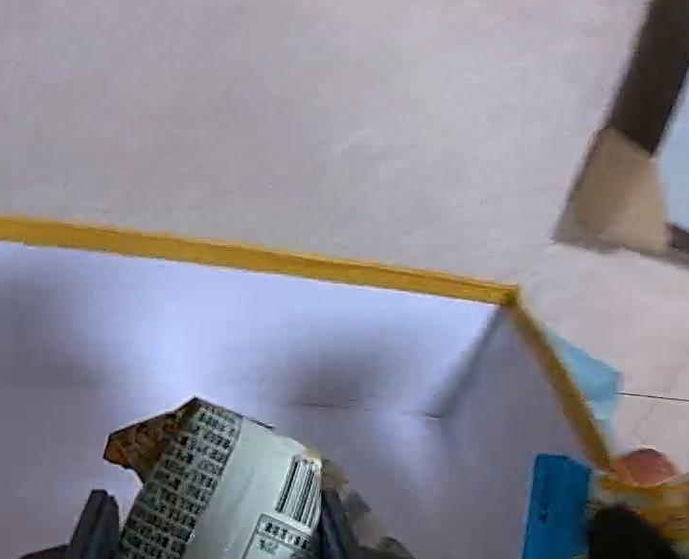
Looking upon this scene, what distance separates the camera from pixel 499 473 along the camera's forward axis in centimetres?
32.3

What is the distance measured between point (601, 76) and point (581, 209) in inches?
4.46

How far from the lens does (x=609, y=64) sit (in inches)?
16.54

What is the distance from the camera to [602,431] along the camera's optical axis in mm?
261

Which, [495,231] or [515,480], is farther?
[495,231]

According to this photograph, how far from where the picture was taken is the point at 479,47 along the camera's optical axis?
39.6 centimetres

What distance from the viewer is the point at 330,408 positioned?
14.75 inches

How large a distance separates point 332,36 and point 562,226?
26.2 centimetres

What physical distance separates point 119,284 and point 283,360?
10.5 centimetres

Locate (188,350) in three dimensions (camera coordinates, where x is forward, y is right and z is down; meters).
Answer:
(0.324, -0.088, 0.040)

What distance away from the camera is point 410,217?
0.467m

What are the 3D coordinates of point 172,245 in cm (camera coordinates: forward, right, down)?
(28.2, -8.4, -1.8)

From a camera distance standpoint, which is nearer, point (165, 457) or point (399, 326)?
point (165, 457)

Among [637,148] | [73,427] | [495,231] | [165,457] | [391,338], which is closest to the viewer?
[165,457]

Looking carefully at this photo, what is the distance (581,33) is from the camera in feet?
1.317

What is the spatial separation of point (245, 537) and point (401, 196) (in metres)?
0.378

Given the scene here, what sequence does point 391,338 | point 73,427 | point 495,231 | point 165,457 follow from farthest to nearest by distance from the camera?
point 495,231 → point 391,338 → point 73,427 → point 165,457

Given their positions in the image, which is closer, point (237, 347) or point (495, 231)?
point (237, 347)

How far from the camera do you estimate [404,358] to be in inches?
14.12

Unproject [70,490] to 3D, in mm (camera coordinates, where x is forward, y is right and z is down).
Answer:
(267, -140, 109)

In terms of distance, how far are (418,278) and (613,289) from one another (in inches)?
13.40

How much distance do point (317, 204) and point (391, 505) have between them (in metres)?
0.225

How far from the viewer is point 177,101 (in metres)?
0.374
